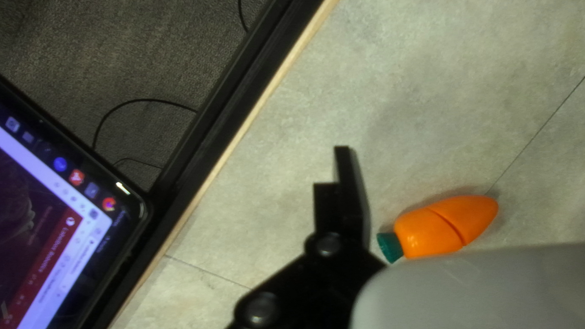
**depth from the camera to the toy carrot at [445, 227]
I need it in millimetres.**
265

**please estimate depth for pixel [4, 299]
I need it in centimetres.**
26.8

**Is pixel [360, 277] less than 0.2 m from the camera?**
Yes

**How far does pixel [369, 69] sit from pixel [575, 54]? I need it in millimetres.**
134

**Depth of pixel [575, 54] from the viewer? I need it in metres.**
0.260

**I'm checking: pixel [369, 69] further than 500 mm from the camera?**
No

